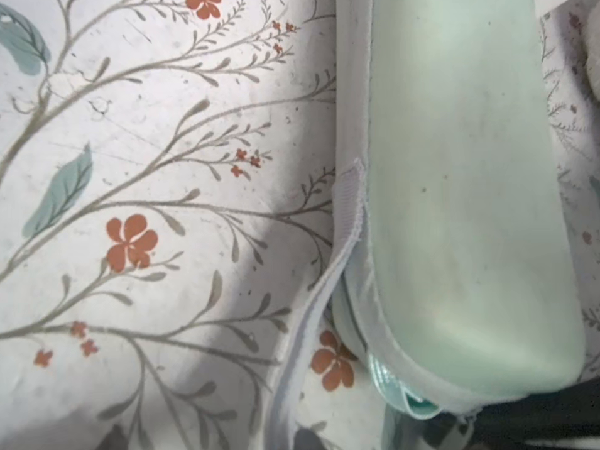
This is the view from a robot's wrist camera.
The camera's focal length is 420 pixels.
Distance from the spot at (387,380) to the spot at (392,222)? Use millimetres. approximately 41 millimeters
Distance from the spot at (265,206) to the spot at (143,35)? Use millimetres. approximately 63 millimeters
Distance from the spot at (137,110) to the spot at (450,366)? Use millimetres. approximately 107 millimeters
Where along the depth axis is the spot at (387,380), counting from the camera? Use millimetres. approximately 126 millimeters
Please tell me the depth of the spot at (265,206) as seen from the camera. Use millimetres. approximately 133 millimeters
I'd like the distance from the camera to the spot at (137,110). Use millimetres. approximately 116 millimeters
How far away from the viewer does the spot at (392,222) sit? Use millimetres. approximately 124 millimeters
